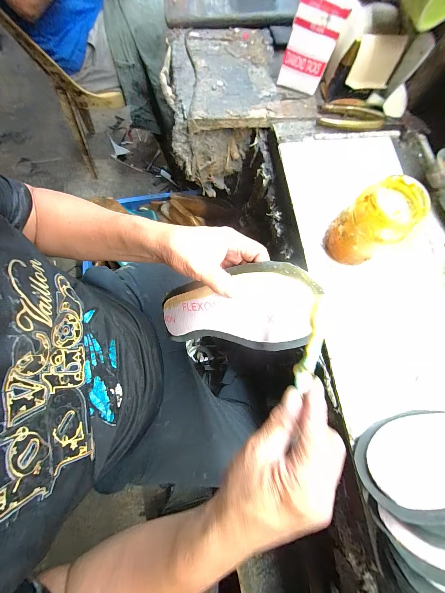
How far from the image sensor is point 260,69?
439mm

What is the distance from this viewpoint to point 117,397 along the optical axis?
0.952ft

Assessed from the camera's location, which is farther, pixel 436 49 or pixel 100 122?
pixel 100 122

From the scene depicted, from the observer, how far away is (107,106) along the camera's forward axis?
0.81 metres

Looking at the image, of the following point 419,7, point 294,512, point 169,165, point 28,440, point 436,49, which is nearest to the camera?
point 294,512

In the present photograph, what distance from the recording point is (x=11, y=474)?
17.2 cm

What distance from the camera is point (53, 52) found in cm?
65.3

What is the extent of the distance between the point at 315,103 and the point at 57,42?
30.13 inches

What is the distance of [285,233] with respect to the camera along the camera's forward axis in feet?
1.29

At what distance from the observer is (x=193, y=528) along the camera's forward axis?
20.1cm

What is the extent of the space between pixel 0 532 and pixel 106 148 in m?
1.47

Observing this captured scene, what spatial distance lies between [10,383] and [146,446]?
301mm

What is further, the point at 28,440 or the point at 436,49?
the point at 436,49

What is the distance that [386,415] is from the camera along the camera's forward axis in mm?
295

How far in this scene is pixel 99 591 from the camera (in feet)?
0.69

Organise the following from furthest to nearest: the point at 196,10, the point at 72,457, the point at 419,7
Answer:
1. the point at 196,10
2. the point at 419,7
3. the point at 72,457

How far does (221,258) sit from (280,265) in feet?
0.22

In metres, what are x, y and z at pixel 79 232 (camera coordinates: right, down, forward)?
(-0.193, -0.086, 0.303)

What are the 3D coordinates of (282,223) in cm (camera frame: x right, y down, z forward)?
(10.6, -13.0, 39.8)

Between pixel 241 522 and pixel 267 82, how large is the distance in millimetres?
642

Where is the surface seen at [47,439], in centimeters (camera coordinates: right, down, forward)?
(-15.8, 13.0, 20.4)

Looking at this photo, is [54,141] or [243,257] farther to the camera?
[54,141]

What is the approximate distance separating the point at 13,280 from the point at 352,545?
513mm
